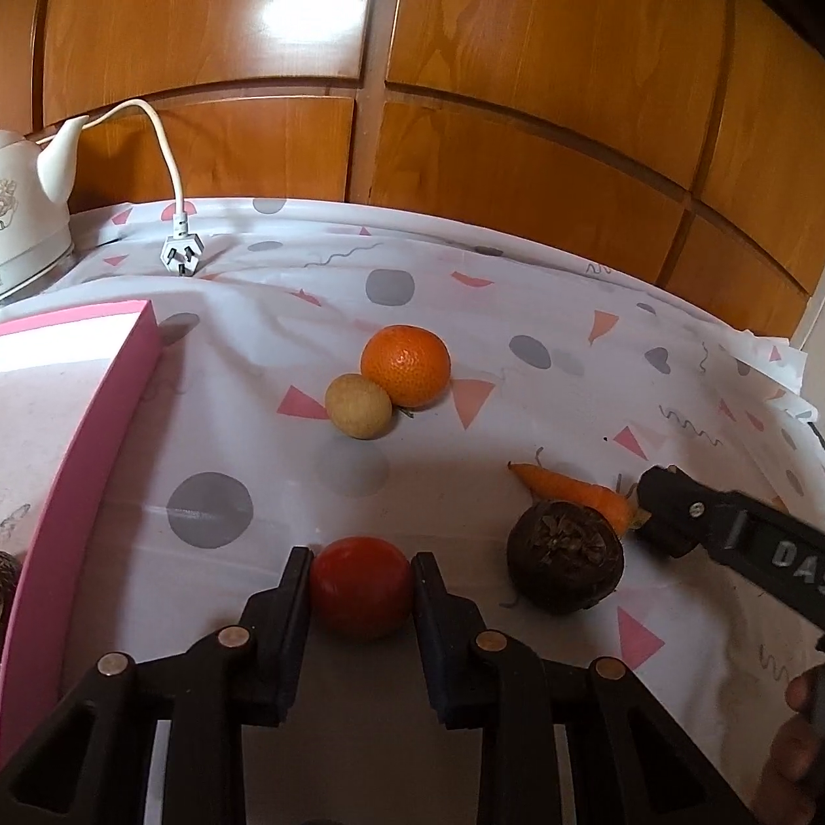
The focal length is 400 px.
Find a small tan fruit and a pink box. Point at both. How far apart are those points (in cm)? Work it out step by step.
Small tan fruit: pixel (357, 405), depth: about 15.3 cm
Pink box: pixel (63, 472), depth: about 9.4 cm
Gap in the image plane: about 8.9 cm
Depth gap = 15.3 - 9.4 = 5.9 cm
Total distance = sqrt(gap in the image plane^2 + depth gap^2) = sqrt(8.9^2 + 5.9^2) = 10.7 cm
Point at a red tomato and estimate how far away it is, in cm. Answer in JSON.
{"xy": [361, 585], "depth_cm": 10.0}
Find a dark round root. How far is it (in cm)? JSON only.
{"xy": [564, 564], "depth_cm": 11.2}
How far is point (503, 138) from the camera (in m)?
0.280
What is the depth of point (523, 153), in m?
0.288
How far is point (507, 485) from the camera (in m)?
0.159
